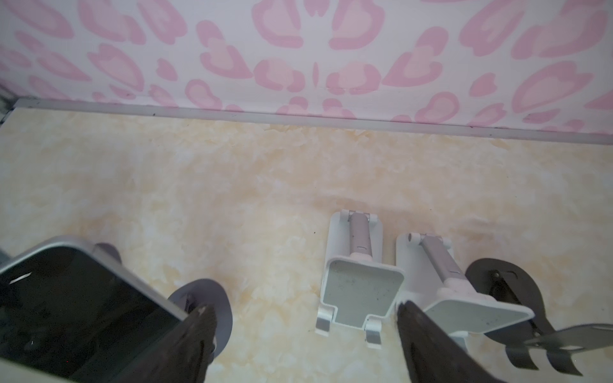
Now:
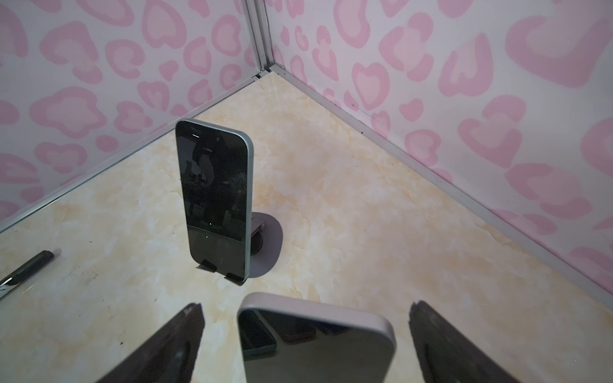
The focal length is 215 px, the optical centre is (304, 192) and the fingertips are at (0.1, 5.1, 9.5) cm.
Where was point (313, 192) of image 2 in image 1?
[128, 194]
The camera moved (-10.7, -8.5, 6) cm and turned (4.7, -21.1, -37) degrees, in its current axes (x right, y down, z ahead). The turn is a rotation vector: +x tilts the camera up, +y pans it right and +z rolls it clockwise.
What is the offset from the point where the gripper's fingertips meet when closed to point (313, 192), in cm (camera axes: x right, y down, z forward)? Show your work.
In image 1: (128, 194)
Lens distortion: small
With the camera's turn undone = (128, 194) rotated by (-4.7, 21.1, 37) degrees = (252, 144)
Shift in x = 252 - 313 = -61 px
Pixels from centre = 252 - 304 = -52 px
Depth = (focal length · move right - pixels from centre · move ahead) / shift = (215 · (-10.7) - (-52) · 6) / (-61) = (-2300.5 - (-312)) / (-61) = -1988.5 / (-61) = 32.6 cm
Right of the camera = (x - centre x) · depth / focal length = (313 - 304) · 32.6 / 215 = 1.4 cm
Down from the camera = (y - centre y) · depth / focal length = (192 - 192) · 32.6 / 215 = 0.0 cm
Offset = (right, down, depth) - fingertips = (1.4, 0.0, 32.6) - (0.1, 5.1, 9.5) = (1.3, -5.1, 23.1) cm
Between the fingers? no
